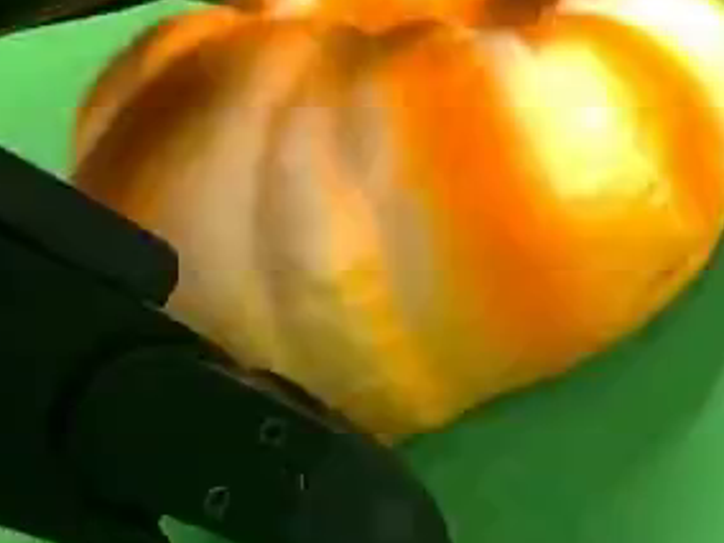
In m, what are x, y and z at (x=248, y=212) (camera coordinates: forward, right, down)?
(0.125, -0.014, -0.007)

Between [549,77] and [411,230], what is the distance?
26 mm

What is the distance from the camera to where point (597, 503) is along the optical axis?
0.406 ft

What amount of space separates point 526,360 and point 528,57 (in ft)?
0.127

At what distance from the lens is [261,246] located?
12.4cm

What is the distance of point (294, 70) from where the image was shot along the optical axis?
5.05 inches

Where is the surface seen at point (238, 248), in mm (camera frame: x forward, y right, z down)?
(125, -15, -3)

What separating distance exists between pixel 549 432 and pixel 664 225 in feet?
0.102

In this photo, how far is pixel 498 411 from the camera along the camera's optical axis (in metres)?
0.138

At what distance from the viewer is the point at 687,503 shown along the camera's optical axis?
119 mm

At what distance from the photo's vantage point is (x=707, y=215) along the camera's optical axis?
0.414ft

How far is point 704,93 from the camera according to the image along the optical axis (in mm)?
128

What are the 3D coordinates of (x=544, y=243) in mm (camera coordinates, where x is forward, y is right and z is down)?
(121, 22, -4)

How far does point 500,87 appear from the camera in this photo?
0.405 feet

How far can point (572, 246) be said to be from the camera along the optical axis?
121 millimetres
